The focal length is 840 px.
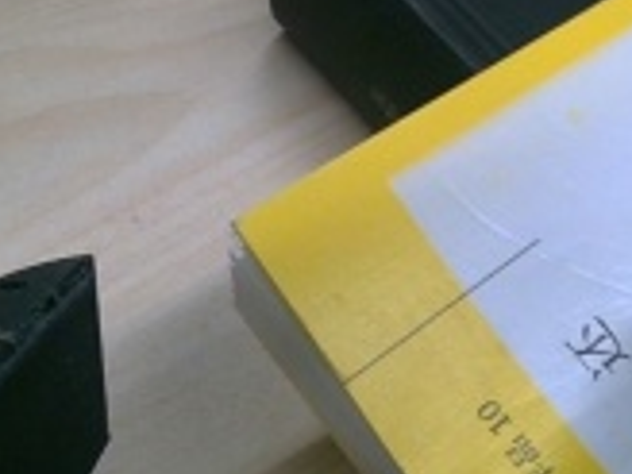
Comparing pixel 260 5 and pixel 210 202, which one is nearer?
pixel 210 202

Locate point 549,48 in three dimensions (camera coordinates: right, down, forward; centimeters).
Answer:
(3.3, -2.7, 11.7)

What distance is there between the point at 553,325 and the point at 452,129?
29 millimetres

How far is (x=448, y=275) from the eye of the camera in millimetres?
101

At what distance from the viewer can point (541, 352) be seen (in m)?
0.10

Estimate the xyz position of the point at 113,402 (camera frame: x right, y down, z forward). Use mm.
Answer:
(-35, 29, 146)

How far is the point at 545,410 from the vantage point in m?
0.10

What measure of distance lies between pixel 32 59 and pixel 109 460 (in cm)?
8.8

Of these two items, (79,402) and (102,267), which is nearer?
(79,402)

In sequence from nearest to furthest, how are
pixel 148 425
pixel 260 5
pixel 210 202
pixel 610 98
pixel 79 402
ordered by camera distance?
pixel 79 402
pixel 610 98
pixel 148 425
pixel 210 202
pixel 260 5

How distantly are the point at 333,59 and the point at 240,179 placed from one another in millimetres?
31

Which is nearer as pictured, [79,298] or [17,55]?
[79,298]

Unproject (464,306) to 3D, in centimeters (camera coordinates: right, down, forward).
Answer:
(1.8, 0.8, 10.0)

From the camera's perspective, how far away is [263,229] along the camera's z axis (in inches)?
3.97

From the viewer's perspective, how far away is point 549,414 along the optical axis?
0.10 metres

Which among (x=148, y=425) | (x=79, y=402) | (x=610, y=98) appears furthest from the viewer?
(x=148, y=425)

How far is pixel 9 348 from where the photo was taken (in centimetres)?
7.5

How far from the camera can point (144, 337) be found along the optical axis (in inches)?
5.98

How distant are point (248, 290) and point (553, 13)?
7.9 cm

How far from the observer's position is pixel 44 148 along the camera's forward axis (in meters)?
0.17

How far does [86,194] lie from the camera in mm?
165

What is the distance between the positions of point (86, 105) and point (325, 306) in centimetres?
9.7
